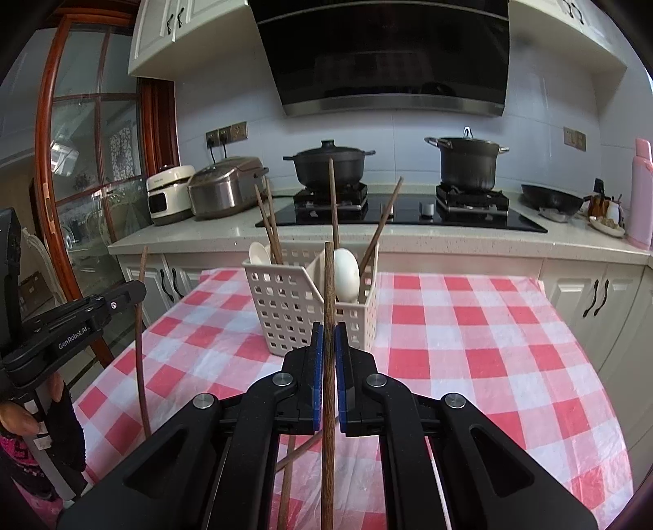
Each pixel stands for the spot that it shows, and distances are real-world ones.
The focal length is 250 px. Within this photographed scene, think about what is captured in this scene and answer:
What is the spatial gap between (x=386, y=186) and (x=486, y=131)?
1.769ft

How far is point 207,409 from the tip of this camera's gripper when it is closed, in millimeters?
78

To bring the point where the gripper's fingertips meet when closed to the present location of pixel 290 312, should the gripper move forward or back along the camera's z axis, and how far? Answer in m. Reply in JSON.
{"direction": "forward", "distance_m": 0.168}

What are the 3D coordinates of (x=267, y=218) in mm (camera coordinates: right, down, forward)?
(-86, -72, 344)

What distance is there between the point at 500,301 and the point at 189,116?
1580 millimetres

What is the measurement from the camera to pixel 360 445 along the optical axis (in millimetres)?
210

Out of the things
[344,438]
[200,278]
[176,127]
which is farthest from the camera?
[176,127]

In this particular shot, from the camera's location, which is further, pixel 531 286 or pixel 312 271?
pixel 531 286

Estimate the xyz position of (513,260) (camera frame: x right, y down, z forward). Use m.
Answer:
(0.427, -0.022, 0.467)

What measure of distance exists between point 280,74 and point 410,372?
102.6 cm

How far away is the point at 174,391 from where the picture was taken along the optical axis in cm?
27.7

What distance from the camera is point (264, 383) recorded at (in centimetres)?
7.5

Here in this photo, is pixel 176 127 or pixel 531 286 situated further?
pixel 176 127

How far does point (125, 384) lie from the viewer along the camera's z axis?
0.903 ft

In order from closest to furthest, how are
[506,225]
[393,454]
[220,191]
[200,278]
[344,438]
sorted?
[393,454], [344,438], [506,225], [200,278], [220,191]

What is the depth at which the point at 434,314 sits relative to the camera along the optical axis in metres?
0.400

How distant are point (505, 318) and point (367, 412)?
416 mm

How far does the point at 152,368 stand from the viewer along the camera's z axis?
0.316 m

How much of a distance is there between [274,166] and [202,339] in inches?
36.99

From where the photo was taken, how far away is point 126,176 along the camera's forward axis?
3.259 ft

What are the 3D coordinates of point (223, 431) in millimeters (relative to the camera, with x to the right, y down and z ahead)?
(-32, 49, 61)

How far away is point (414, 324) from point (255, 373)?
0.255 meters

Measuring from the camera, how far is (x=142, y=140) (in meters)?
0.985

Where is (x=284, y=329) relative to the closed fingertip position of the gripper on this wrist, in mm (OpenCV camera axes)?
(-58, 40, 186)

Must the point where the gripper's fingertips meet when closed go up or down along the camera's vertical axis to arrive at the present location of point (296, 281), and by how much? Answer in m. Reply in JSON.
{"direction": "up", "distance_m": 0.024}

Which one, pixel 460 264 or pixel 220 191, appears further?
pixel 220 191

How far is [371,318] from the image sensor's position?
30.3 centimetres
